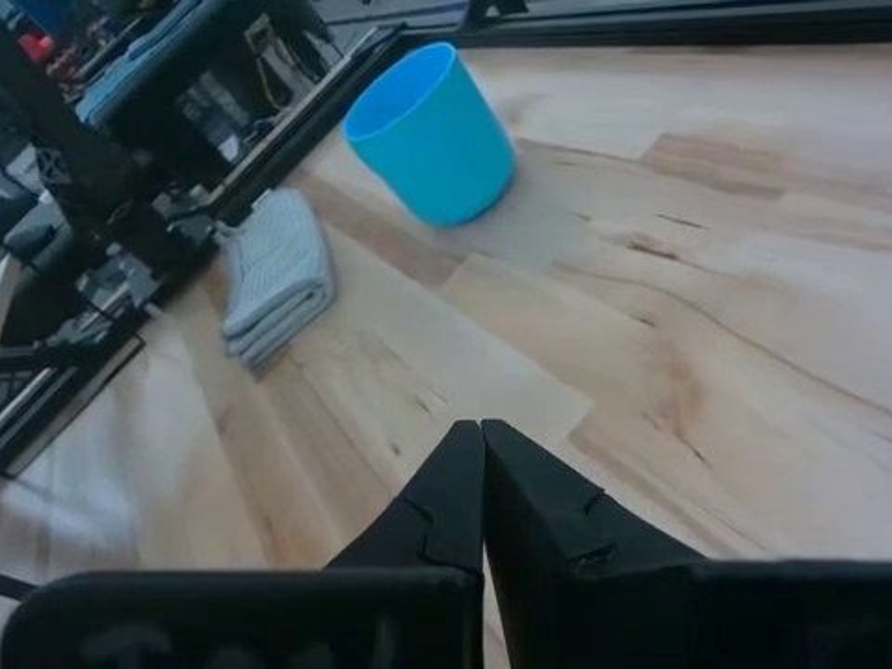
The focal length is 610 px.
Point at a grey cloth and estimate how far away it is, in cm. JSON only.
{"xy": [277, 253], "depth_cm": 53.0}
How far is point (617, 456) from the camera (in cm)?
24.7
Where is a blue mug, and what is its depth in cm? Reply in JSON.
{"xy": [422, 129], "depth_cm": 35.3}
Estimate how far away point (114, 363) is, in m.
0.653
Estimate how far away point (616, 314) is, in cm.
29.0
